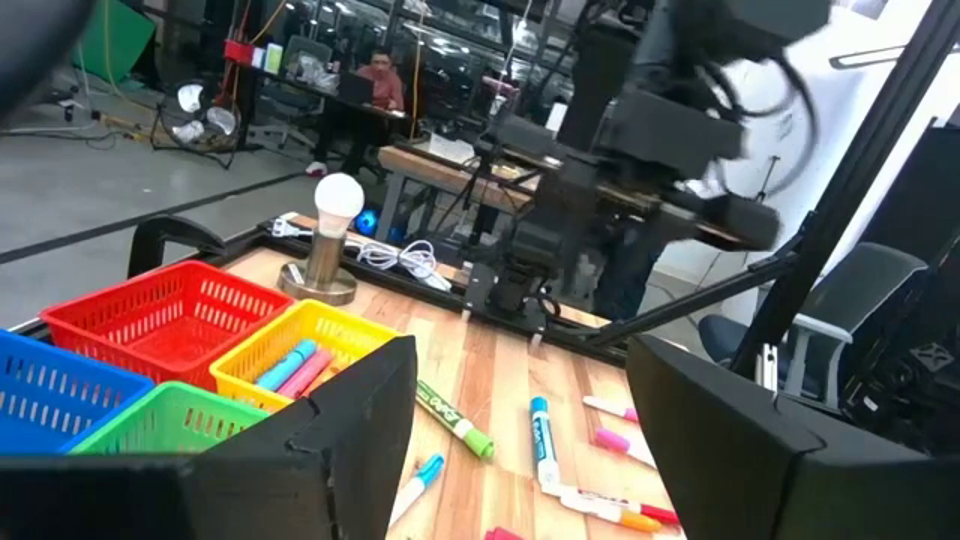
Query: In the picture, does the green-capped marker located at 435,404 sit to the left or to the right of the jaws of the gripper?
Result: left
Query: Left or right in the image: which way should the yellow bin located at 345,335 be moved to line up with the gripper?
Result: right
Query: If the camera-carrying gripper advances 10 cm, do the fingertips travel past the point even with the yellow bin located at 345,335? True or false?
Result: false
